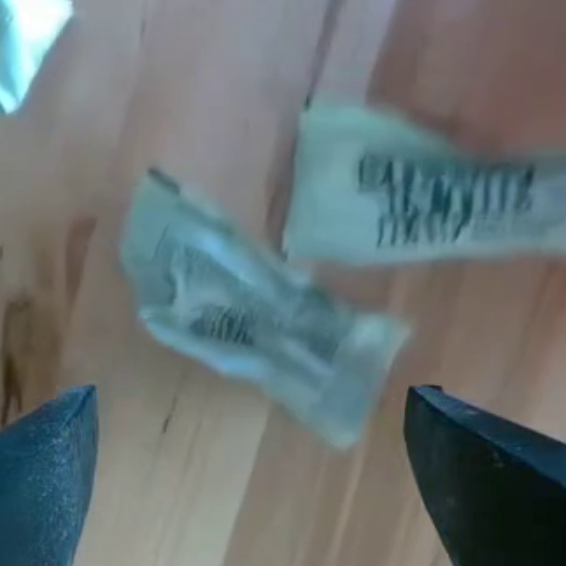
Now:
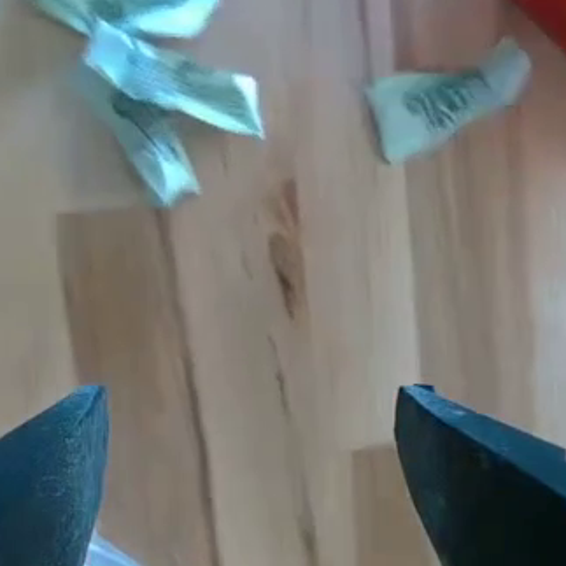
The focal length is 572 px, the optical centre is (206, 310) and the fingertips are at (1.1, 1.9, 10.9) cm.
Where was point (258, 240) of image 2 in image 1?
out of view
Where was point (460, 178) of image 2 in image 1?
[425, 323]
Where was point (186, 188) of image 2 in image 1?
out of view
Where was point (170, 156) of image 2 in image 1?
out of view
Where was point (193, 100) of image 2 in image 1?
out of view
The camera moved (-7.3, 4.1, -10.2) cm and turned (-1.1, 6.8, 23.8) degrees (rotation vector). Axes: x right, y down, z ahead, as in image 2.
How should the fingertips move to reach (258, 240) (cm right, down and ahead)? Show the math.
Same point in image 1: out of view, so can't triangulate
Depth ≈ 20.9 cm
Right of the camera = (x - centre x) · depth / focal length = (258 - 206) · 20.9 / 572 = 1.9 cm
Down from the camera = (y - centre y) · depth / focal length = (240 - 310) · 20.9 / 572 = -2.6 cm
From the fingertips = (right, down, depth) - fingertips = (1.9, -2.6, 20.9) - (1.1, 1.9, 10.9) = (0.8, -4.5, 10.0) cm
If I closed now, would that point be between the fingertips? no
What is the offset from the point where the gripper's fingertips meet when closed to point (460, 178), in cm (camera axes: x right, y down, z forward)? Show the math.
Same point in image 1: (425, 323)
Lens distortion: small
Without the rotation = (425, 323) rotated by (1.1, -6.8, -23.8) degrees = (337, 239)
Parallax in x = 337 - 460 = -123 px
Pixels from centre = 337 - 206 = 131 px
Depth = (focal length · move right - pixels from centre · move ahead) / parallax = (572 · (-7.3) - 131 · (-10.2)) / (-123) = (-4175.6 - (-1336.2)) / (-123) = -2839.4 / (-123) = 23.1 cm
Right of the camera = (x - centre x) · depth / focal length = (460 - 206) · 23.1 / 572 = 10.3 cm
Down from the camera = (y - centre y) · depth / focal length = (178 - 310) · 23.1 / 572 = -5.3 cm
From the fingertips = (right, down, depth) - fingertips = (10.3, -5.3, 23.1) - (1.1, 1.9, 10.9) = (9.2, -7.2, 12.2) cm
If I closed now, would that point be between the fingertips? no
